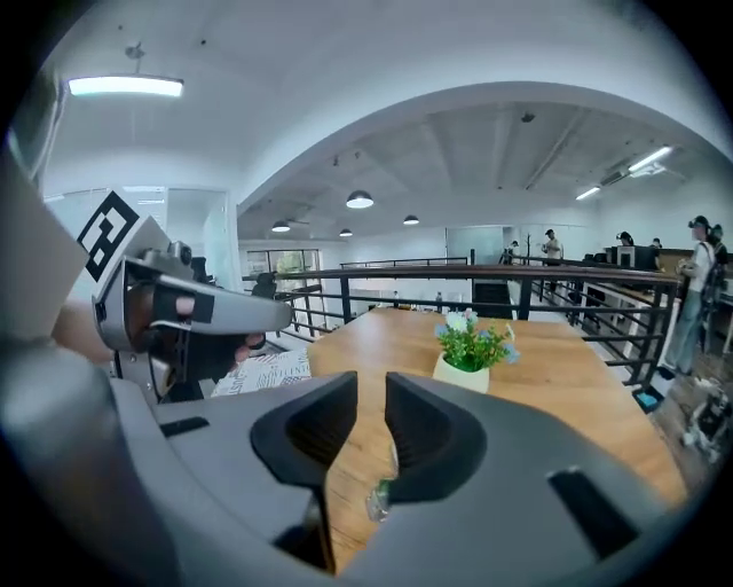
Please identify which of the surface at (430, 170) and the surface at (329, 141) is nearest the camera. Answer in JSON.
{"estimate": "surface at (329, 141)"}

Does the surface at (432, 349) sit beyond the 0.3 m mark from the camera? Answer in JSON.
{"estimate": true}

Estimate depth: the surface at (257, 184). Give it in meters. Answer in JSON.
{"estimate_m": 1.83}

